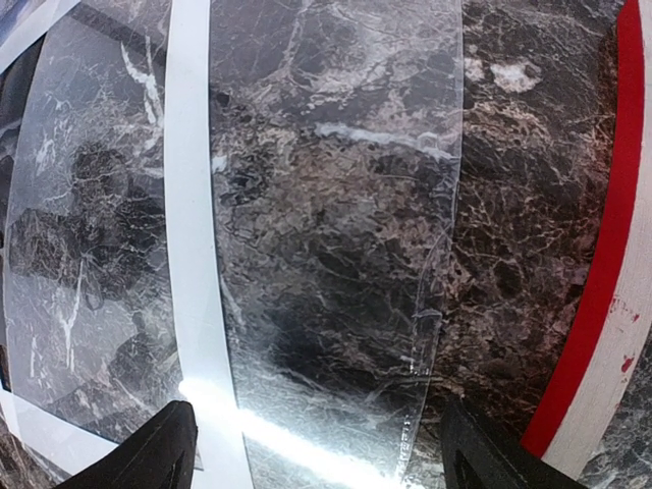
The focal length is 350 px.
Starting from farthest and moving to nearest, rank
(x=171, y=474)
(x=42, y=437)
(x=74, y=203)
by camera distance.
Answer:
(x=42, y=437), (x=74, y=203), (x=171, y=474)

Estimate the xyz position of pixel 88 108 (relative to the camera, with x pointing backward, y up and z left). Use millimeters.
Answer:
(-162, 79, 132)

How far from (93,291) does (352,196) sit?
139 mm

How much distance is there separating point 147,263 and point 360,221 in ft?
0.305

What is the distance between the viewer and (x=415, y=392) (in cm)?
10.0

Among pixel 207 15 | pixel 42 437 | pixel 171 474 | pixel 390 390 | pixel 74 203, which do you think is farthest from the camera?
pixel 42 437

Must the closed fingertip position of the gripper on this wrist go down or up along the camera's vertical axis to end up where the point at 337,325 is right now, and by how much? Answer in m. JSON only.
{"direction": "up", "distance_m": 0.026}

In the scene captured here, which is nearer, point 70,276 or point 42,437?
point 70,276

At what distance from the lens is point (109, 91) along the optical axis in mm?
155

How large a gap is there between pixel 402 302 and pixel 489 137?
57 mm

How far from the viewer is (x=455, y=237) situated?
0.097m

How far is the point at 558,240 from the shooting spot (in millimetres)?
86

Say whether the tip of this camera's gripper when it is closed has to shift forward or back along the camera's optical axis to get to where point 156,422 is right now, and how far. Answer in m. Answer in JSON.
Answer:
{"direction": "back", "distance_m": 0.017}

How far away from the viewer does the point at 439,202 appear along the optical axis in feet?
0.325

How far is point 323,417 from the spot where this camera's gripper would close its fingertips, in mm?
18

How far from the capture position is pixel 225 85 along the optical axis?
4.98 inches

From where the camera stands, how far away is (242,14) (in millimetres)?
126

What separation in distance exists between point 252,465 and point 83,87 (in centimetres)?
22.4

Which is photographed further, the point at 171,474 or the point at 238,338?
the point at 238,338

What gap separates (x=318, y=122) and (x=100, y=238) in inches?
4.77

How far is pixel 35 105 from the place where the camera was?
0.630 ft

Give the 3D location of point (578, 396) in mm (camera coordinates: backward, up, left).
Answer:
(-80, -47, -81)

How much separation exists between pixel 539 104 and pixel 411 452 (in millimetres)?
120

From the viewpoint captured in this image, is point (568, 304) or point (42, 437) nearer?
point (568, 304)

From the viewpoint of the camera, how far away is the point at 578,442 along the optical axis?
7.9 cm

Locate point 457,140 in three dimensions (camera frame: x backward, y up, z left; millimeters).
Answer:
(-97, 32, -43)

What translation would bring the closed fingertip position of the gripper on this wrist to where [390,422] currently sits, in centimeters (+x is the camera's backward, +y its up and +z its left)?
(-0.8, -0.6, -2.4)
